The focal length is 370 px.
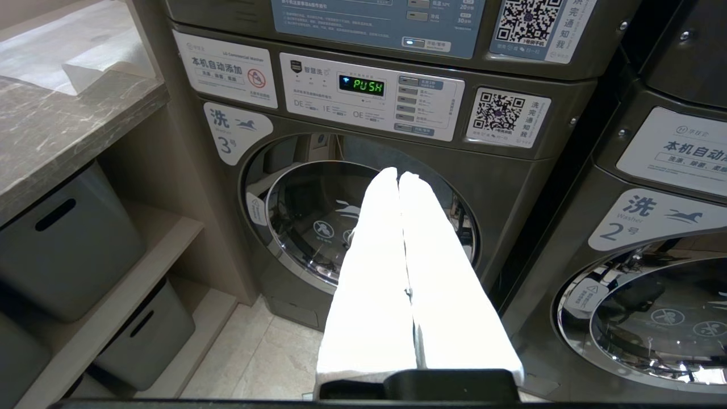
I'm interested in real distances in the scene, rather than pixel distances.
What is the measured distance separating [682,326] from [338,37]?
851mm

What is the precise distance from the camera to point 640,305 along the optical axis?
73.0cm

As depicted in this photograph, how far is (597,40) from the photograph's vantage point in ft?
1.452

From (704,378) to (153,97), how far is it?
1287 mm

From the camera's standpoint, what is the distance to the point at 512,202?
65.6 centimetres

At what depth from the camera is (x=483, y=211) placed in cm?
68.4

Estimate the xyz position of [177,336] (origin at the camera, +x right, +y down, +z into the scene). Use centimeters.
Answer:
(-55.7, 38.7, 112.7)

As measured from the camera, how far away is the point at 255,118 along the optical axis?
2.171 feet

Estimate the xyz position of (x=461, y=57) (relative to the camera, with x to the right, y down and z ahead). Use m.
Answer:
(0.132, -0.199, 0.487)

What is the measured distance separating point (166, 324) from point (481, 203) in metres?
0.931

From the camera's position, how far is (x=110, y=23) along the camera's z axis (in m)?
0.852

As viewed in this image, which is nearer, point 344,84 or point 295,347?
point 344,84

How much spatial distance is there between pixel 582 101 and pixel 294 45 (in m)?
0.413

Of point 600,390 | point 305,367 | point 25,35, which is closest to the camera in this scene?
point 25,35

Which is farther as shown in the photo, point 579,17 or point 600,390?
point 600,390

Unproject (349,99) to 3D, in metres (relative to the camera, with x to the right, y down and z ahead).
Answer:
(-0.018, -0.169, 0.577)

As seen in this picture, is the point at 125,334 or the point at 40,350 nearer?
the point at 40,350

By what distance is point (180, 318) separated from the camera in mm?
1117

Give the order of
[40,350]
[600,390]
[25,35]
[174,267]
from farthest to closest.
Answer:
[174,267]
[600,390]
[25,35]
[40,350]

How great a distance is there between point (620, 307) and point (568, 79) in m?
0.521

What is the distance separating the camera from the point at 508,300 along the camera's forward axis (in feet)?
2.971

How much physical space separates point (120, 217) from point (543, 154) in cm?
84.3

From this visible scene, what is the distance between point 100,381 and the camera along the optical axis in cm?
99.2
